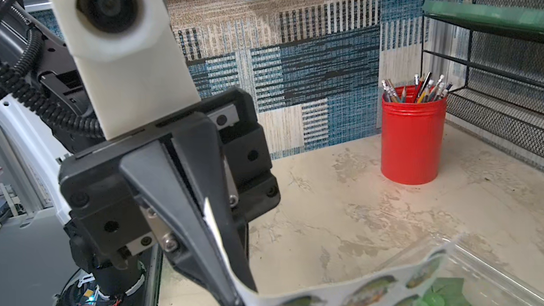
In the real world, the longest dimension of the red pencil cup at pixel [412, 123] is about 15.2 cm.
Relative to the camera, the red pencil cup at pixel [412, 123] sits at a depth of 54.5 cm.
